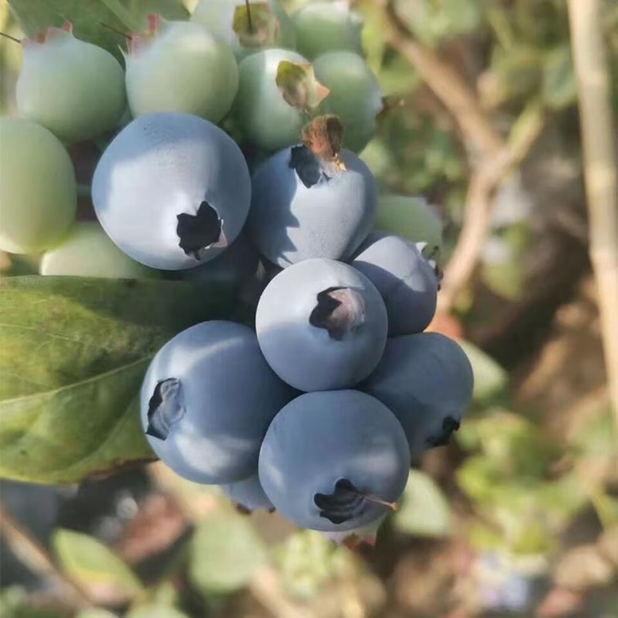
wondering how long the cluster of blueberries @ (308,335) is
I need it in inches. 1.7 inches
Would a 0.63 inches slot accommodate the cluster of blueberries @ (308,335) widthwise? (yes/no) no
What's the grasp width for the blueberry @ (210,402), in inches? 0.6 inches
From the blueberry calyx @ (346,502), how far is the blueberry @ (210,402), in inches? 0.6 inches
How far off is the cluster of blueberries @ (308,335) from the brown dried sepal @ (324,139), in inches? 0.7 inches
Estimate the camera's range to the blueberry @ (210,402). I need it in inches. 4.4 inches
